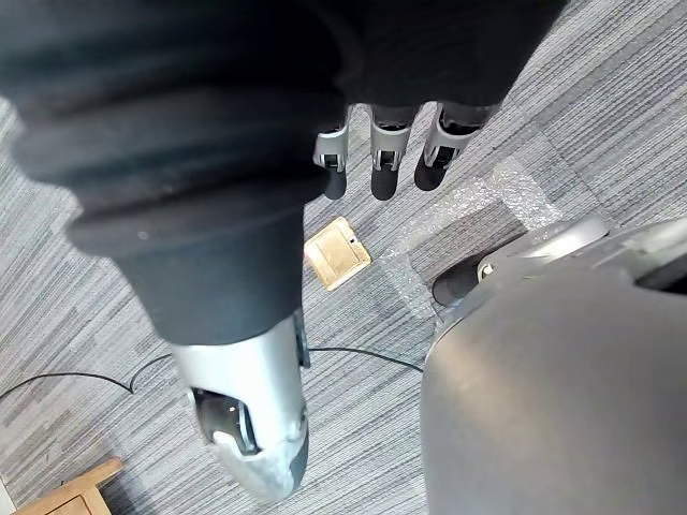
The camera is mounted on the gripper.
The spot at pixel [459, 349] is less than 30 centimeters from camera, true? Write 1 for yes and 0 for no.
1
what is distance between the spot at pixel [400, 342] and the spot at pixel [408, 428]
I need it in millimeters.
About 155 millimeters
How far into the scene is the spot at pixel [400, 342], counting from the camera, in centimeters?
About 58.4 centimeters
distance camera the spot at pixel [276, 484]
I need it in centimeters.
About 7.7 centimeters
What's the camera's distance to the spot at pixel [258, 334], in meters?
About 0.059 meters
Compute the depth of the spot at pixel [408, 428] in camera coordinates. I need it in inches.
About 22.9 inches
